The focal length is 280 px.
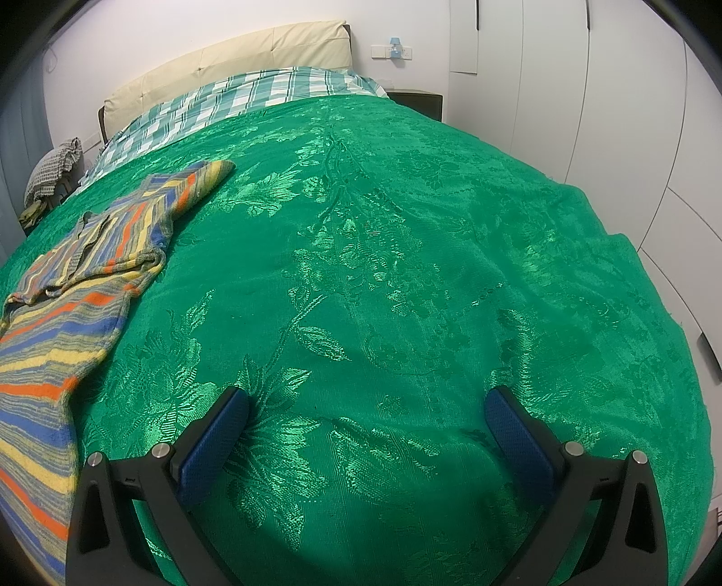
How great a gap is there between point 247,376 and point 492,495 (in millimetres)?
101

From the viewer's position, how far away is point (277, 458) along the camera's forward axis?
8.2 centimetres

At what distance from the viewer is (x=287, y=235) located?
0.509 feet

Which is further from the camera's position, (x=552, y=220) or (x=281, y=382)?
(x=552, y=220)

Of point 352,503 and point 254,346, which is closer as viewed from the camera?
point 352,503

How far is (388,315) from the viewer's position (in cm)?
11.6

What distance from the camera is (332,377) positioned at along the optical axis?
10.0cm

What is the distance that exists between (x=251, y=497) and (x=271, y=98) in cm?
129.9

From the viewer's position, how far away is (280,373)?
0.102 m

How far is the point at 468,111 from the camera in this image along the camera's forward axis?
1310 mm

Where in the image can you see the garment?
(86,289)

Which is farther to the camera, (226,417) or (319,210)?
(319,210)

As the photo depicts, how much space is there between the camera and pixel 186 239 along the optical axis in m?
0.167

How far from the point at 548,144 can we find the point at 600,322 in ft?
4.067

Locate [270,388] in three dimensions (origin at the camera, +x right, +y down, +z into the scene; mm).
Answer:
(-34, 30, 99)

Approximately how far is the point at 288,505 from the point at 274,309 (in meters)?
0.083

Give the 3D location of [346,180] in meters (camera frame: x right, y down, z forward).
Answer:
(-0.011, -0.098, 0.195)

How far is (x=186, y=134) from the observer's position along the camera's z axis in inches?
31.09
